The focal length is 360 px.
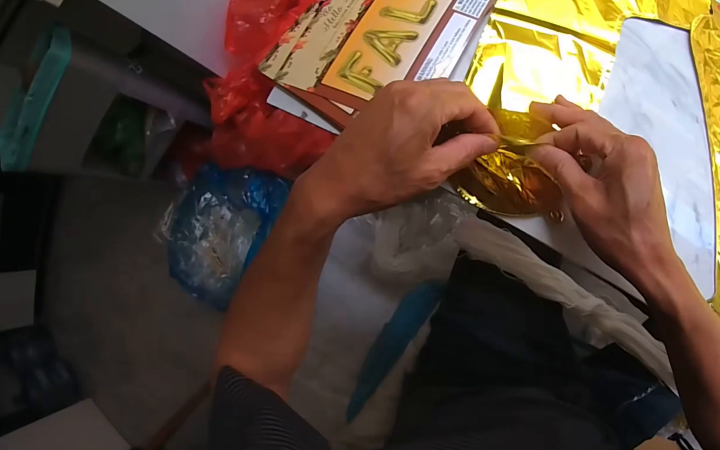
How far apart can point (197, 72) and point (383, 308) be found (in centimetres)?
82.3

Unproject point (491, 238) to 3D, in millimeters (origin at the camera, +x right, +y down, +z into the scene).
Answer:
(167, 16, 442)

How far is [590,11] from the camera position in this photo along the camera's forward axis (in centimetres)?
26.2

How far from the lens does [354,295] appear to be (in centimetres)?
96.2

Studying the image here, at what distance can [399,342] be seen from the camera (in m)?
0.616

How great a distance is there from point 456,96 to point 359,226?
28.14 inches

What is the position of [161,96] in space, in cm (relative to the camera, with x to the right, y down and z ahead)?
(-50.9, -31.9, 76.6)

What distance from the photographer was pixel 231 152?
78.4 centimetres

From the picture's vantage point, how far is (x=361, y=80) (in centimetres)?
31.7

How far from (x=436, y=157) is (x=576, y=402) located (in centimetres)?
37.5

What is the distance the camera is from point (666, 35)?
0.781 ft

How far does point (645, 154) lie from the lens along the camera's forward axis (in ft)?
0.565

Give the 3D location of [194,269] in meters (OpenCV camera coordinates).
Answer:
(-0.429, 0.102, 0.854)

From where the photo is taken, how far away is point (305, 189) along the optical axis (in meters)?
0.245

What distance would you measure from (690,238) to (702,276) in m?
0.042

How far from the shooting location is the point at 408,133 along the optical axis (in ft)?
0.703
